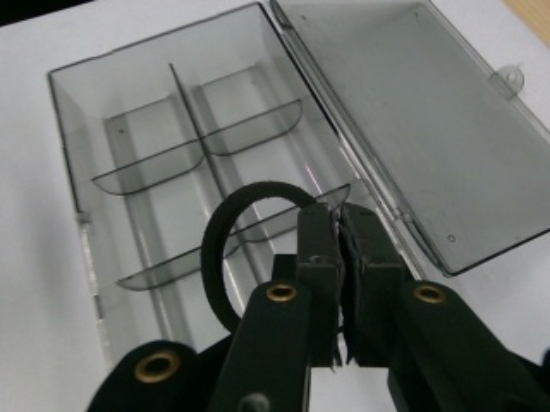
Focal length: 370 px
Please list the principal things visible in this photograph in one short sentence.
The photograph shows a black gripper, a black ring, and a transparent divided box with its lid open on a white surface.
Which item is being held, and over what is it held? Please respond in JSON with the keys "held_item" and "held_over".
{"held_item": "black ring", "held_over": "open transparent compartment box"}
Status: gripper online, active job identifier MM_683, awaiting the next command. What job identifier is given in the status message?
The identifier is MM_683.
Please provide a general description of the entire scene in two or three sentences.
A black gripper with brass-coloured fittings holds a black ring in front of the camera. Behind it, a transparent, grey-tinted plastic box with internal dividers lies open on a white surface, and its compartments appear empty.
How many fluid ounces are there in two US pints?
Two US pints equal 32 US fluid ounces.
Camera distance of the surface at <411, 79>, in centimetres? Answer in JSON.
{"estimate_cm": 24.1}
